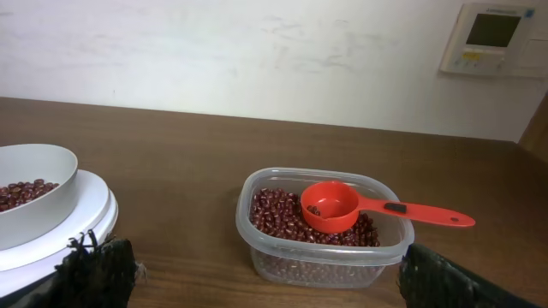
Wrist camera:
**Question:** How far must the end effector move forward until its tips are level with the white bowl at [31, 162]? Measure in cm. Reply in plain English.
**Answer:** The remaining forward travel before the fingers are even with the white bowl at [31, 162] is 19.5 centimetres.

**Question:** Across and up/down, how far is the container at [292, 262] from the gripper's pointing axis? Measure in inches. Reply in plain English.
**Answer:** The alignment correction needed for the container at [292, 262] in the gripper's frame is 0.7 inches to the right and 4.5 inches down.

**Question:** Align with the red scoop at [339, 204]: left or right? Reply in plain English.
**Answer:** With the gripper as reference, the red scoop at [339, 204] sits to the right.

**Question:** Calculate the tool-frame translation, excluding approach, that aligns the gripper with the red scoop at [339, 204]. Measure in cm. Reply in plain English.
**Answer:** The in-plane displacement from the gripper axis to the red scoop at [339, 204] amounts to 7.1 centimetres to the right and 10.0 centimetres down.

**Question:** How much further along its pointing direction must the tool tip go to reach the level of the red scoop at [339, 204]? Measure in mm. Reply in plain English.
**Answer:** Projected onto the approach axis, the distance from the fingertips to the red scoop at [339, 204] comes to 175 millimetres.

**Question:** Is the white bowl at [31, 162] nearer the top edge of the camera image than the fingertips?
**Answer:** Yes.

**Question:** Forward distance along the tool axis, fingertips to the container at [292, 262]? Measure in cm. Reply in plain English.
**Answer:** The container at [292, 262] lies ahead of the gripper tips, along the gripper axis, by 10.8 centimetres.

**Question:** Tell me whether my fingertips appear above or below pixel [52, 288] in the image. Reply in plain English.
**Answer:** The fingertips appear above pixel [52, 288] in the image.

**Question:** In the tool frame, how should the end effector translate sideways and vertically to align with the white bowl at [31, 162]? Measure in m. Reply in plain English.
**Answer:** To line the gripper up with the white bowl at [31, 162] in its own frame, it should move 0.263 metres to the left and 0.062 metres down.

